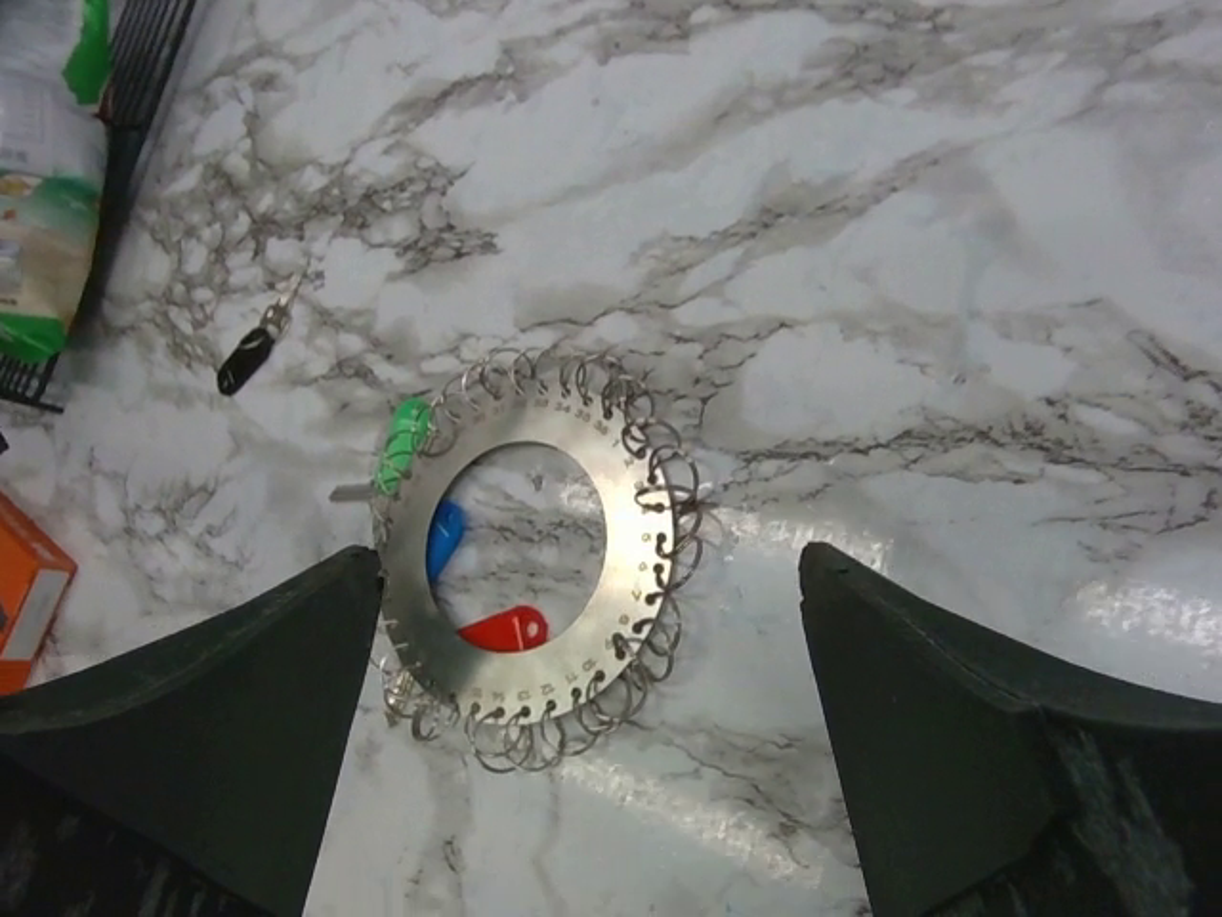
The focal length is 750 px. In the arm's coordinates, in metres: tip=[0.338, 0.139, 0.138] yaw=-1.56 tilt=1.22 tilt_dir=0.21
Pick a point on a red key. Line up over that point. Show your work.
Red key: pixel (520, 629)
Spot straight below the gripper: (775, 614)
Error right in the picture ≈ -0.103 m
Error up in the picture ≈ -0.001 m
Picture right, in the arm's axes = (cos(yaw), sin(yaw)) = (cos(-1.56), sin(-1.56)) = (0.011, -1.000)
Picture up, in the arm's axes = (-sin(yaw), cos(yaw)) = (1.000, 0.011)
Move = error right * picture right + error up * picture up = -0.103 * (0.011, -1.000) + (-0.001) * (1.000, 0.011) = (-0.002, 0.103) m
New position = tip + move = (0.338, 0.139) + (-0.002, 0.103) = (0.336, 0.242) m
Length of the move = sqrt((-0.002)^2 + 0.103^2) = 0.103 m
Already lined up (within 0.02 m)? 0.103 >= 0.02, so no
